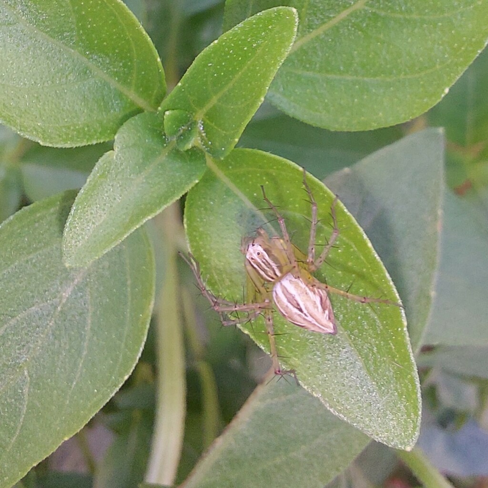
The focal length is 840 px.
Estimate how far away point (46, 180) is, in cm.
6.3
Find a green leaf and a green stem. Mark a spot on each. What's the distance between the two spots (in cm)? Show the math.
Green leaf: at (363, 334), depth: about 4.9 cm
Green stem: at (169, 362), depth: about 6.2 cm
Difference across the image: about 1.3 cm
Depth difference = 6.2 - 4.9 = 1.3 cm
Distance = sqrt(difference across the image^2 + depth difference^2) = sqrt(1.3^2 + 1.3^2) = 1.8 cm
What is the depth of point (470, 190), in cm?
6.9
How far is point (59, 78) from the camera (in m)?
0.05
